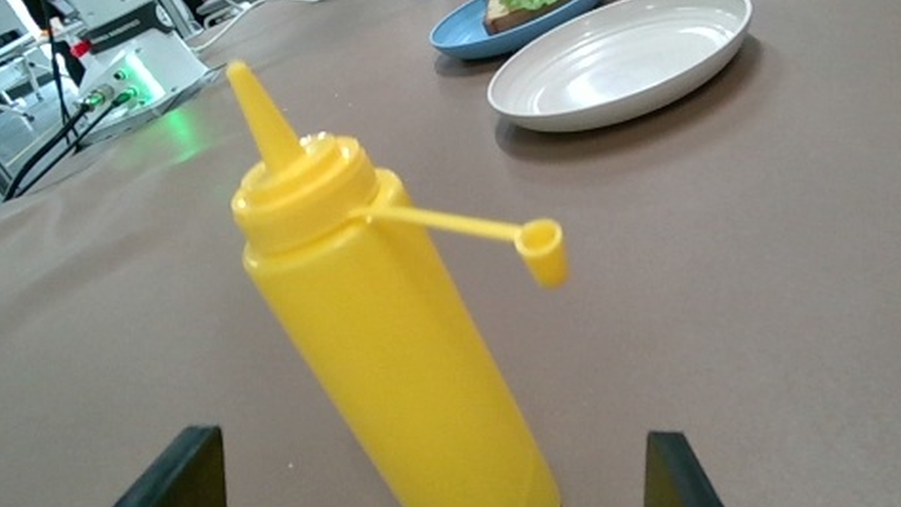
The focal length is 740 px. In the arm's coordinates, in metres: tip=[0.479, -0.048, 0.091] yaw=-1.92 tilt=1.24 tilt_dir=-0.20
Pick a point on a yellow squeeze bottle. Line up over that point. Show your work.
Yellow squeeze bottle: pixel (343, 262)
Spot straight below the gripper: below the image
Offset right in the image: about -0.013 m
Offset up in the image: about 0.035 m
Image right, in the arm's axes = (cos(yaw), sin(yaw)) = (cos(-1.92), sin(-1.92)) = (-0.342, -0.940)
Image up, in the arm's axes = (-sin(yaw), cos(yaw)) = (0.940, -0.342)
Move = offset right * image right + offset up * image up = -0.013 * (-0.342, -0.940) + 0.035 * (0.940, -0.342) = (0.037, 0.000) m
Target = tip + move = (0.479, -0.048) + (0.037, 0.000) = (0.516, -0.048) m
Distance to move = sqrt(0.037^2 + 0.000^2) = 0.037 m
Lined up before moving (within 0.02 m)? 0.037 >= 0.02, so no
